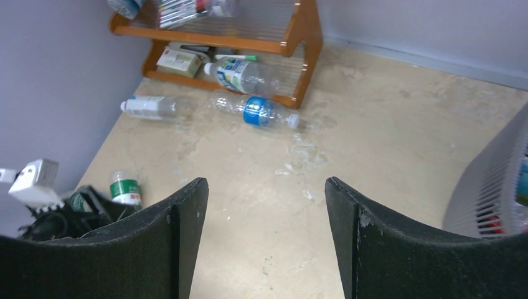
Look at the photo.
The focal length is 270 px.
the white cap located at [294, 119] left-right offset = Right 5.5 cm.
the white cap located at [294, 119] distance along gripper axis = 32.9 cm.
